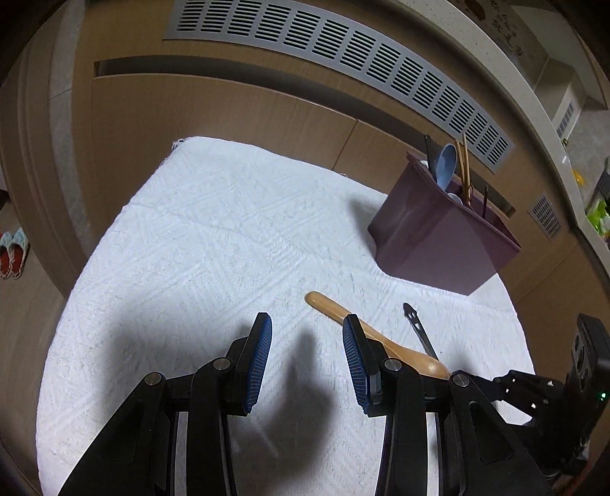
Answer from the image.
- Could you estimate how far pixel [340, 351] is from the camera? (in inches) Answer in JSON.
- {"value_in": 6.2}
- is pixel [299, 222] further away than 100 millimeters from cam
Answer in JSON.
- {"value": true}
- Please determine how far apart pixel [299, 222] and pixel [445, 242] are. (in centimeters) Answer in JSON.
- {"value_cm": 14.7}
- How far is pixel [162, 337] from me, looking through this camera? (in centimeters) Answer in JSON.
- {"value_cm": 11.8}
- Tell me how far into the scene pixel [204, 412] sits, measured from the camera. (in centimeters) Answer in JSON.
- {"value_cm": 5.3}
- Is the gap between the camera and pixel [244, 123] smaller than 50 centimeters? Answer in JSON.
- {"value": true}
